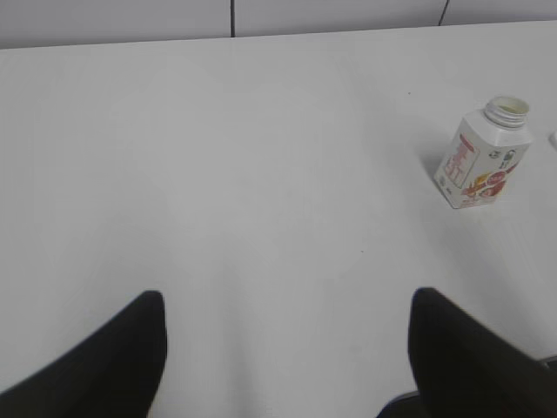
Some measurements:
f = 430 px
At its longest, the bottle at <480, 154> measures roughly 0.125 m.
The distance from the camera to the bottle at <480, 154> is 0.422 m.
